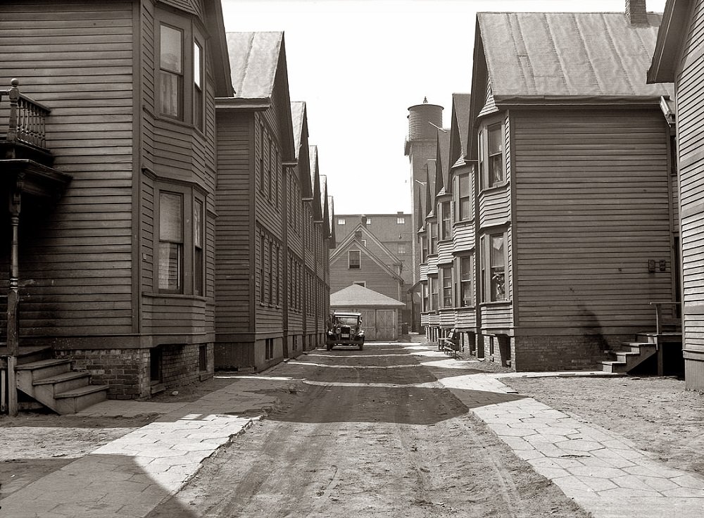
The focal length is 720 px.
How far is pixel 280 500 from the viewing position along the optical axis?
6.45 meters

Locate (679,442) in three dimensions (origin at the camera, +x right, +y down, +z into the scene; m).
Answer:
(4.03, 2.26, 8.90)

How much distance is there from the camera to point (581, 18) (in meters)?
24.0

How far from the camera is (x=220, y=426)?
392 inches

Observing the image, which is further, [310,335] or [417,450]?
[310,335]

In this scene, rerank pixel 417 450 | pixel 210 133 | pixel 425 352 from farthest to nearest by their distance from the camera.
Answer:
pixel 425 352
pixel 210 133
pixel 417 450

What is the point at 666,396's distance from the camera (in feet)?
45.2

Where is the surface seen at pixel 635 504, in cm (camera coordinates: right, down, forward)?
(231, 200, 588)

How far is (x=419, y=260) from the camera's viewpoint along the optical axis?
68.6 m

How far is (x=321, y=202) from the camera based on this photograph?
151ft

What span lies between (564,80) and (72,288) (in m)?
14.9

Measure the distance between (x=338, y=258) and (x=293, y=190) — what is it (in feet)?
124

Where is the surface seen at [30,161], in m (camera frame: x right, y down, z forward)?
(-5.04, -1.53, 11.34)

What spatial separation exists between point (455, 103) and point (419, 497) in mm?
25652

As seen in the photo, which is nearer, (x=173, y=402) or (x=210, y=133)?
(x=173, y=402)

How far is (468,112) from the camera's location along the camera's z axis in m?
30.0

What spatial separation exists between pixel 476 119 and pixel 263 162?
6.73m

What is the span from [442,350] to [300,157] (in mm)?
11991

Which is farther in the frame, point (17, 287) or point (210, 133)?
point (210, 133)

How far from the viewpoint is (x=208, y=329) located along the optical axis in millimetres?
17156

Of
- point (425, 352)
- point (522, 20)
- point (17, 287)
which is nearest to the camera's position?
point (17, 287)

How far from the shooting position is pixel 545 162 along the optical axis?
2023 centimetres

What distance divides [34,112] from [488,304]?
44.7 feet
